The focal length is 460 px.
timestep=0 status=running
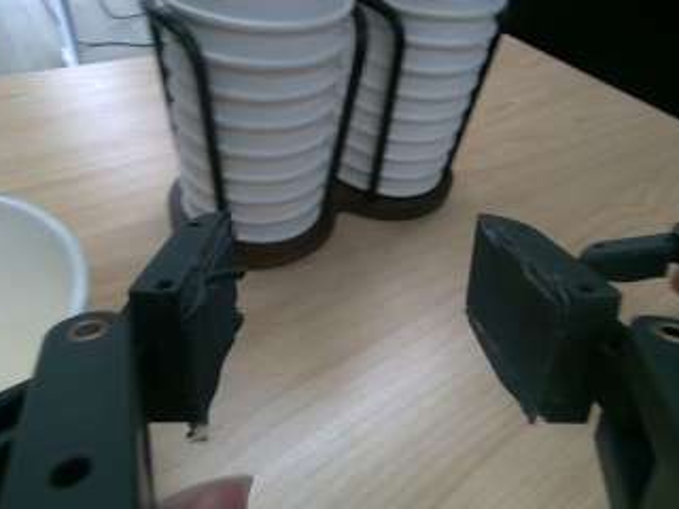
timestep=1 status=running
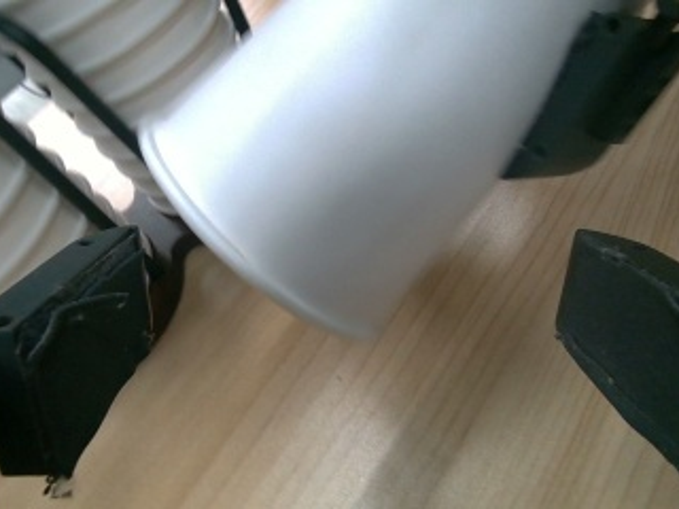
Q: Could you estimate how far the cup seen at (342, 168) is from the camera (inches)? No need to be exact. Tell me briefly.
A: I'd say 4 inches.
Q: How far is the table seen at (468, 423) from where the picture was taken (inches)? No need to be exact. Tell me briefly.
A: 6 inches from the camera.
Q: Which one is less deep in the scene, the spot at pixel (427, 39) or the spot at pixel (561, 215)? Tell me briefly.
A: The spot at pixel (427, 39).
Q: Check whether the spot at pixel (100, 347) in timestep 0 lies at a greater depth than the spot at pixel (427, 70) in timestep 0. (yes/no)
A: no
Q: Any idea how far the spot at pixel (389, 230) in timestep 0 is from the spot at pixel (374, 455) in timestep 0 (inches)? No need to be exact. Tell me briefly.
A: Roughly 6 inches.
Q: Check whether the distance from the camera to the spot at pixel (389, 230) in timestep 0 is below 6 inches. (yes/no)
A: no
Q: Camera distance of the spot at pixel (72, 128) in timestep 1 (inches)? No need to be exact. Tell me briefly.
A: About 14 inches from the camera.
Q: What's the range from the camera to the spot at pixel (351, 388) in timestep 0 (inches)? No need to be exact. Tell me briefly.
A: I'd say 9 inches.
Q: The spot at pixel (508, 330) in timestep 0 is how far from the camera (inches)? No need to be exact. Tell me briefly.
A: It's about 4 inches away.
